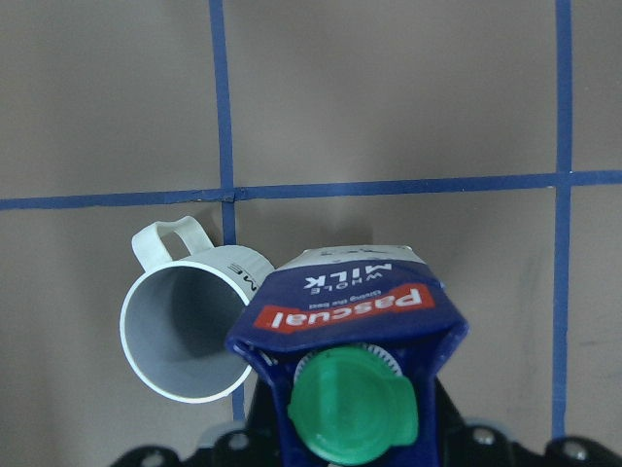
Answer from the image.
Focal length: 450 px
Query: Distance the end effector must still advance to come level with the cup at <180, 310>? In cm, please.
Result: 16.1 cm
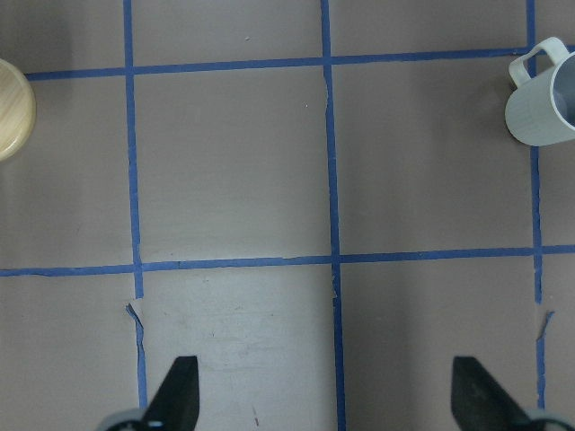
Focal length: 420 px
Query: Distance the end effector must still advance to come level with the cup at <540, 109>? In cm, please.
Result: 27.8 cm
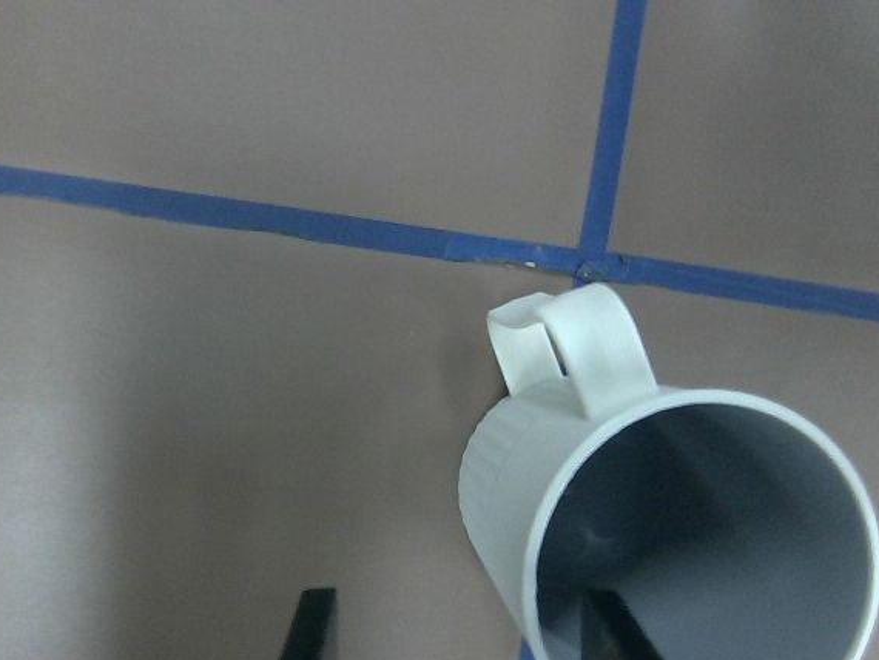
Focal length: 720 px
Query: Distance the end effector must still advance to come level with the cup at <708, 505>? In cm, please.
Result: 5.5 cm
